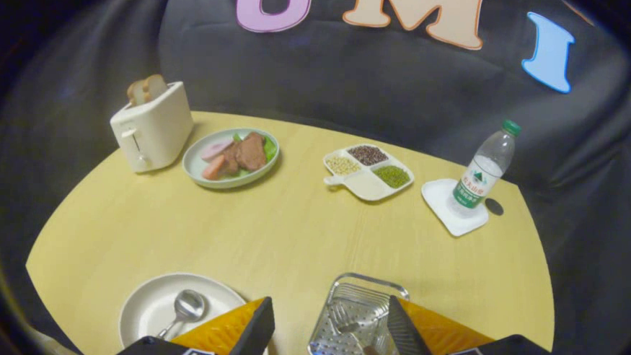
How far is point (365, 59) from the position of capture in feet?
1.665

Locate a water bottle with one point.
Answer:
(483, 170)

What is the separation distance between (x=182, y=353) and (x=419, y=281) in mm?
326

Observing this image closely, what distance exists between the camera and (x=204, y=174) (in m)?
0.430

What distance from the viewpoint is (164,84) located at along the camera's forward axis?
46.0 cm

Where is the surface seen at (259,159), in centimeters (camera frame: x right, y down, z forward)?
(-11.2, -4.2, 46.4)

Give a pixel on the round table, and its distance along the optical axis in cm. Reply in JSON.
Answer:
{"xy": [275, 229], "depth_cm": 36.1}

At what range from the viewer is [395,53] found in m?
0.469

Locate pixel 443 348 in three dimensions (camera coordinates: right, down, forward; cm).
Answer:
(5.4, 8.1, 6.3)

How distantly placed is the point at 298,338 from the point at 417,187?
387mm

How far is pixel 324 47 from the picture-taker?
0.519 metres

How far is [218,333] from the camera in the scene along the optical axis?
8.4 cm

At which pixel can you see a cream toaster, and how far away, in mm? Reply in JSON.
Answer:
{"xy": [153, 130], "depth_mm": 396}

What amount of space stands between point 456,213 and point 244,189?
40.6 cm

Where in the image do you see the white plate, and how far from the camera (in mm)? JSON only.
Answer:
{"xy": [149, 301], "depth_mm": 220}

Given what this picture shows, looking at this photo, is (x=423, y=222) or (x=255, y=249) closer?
(x=255, y=249)

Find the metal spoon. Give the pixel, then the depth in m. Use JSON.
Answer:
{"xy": [187, 305], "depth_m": 0.227}

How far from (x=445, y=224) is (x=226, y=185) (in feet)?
1.321

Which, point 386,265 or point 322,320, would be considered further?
point 386,265

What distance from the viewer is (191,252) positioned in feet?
1.038

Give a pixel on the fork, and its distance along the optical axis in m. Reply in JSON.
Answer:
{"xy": [349, 323], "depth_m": 0.220}

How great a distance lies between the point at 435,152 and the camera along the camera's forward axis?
604 mm

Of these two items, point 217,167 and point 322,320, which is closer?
point 322,320
